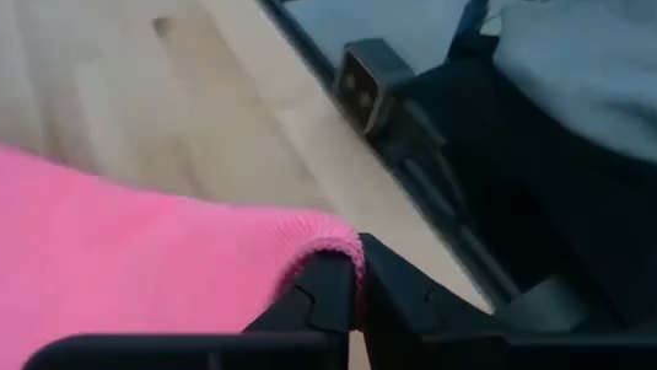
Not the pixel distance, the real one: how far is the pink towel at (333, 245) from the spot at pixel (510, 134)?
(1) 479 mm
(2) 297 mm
(1) 479 mm
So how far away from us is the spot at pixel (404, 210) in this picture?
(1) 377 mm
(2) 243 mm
(2) 243 mm
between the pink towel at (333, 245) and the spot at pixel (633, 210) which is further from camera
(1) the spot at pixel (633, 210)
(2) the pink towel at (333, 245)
(1) the spot at pixel (633, 210)
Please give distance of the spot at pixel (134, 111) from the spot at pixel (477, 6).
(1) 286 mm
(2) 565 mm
(2) 565 mm
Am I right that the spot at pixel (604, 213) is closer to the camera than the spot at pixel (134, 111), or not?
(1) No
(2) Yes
(1) No
